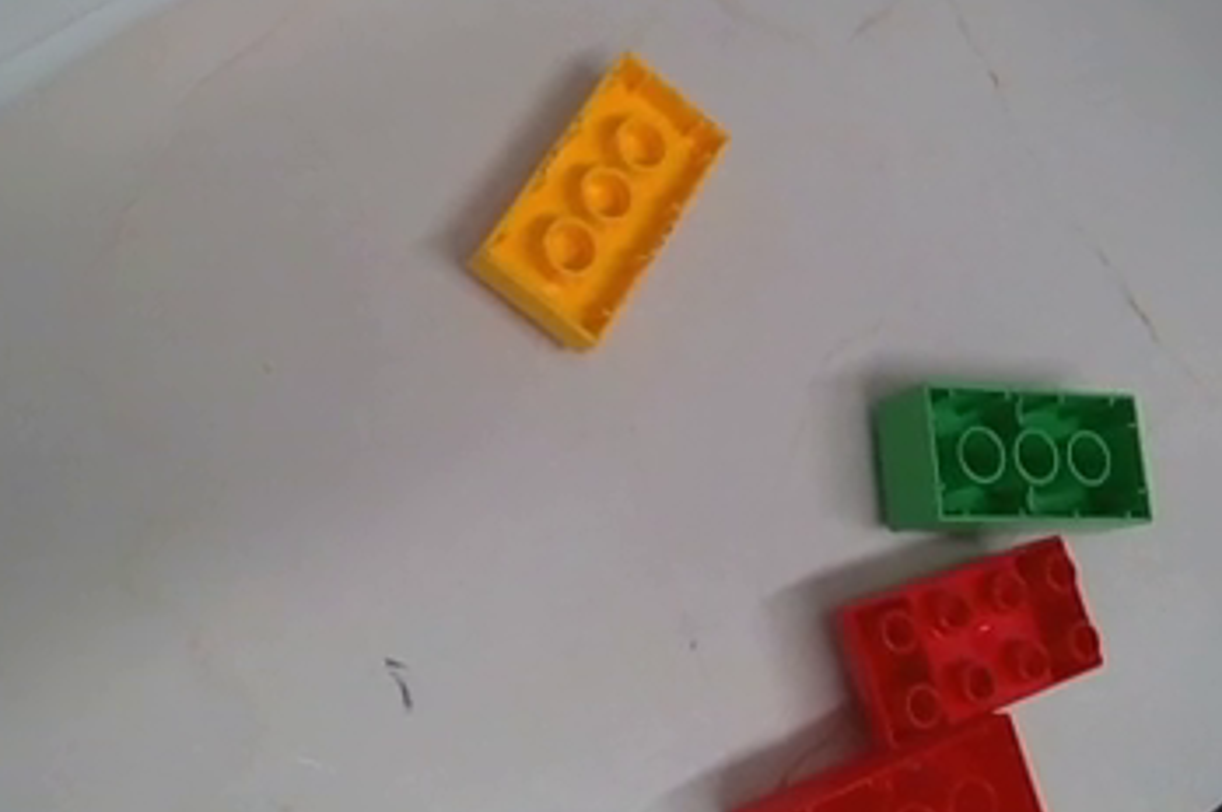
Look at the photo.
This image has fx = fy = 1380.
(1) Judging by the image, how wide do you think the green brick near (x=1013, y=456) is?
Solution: I'd put it at 3.2 centimetres.
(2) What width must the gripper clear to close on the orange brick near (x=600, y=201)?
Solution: Something like 3.2 centimetres.
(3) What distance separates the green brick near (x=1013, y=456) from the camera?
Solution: Close to 31.4 centimetres.
